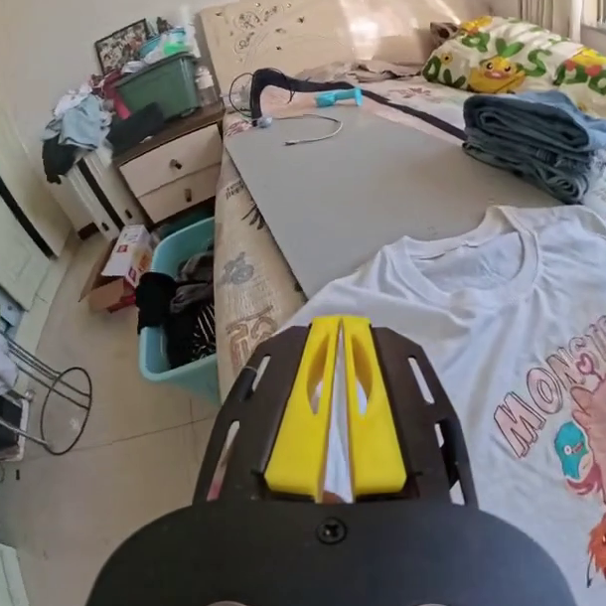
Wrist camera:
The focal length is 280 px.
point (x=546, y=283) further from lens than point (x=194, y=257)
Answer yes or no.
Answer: No
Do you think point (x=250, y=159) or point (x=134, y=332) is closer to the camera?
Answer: point (x=250, y=159)
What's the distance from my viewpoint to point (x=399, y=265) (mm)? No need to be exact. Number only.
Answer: 345
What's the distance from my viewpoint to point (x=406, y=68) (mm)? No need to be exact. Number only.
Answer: 1382
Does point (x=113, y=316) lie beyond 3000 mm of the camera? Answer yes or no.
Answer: No
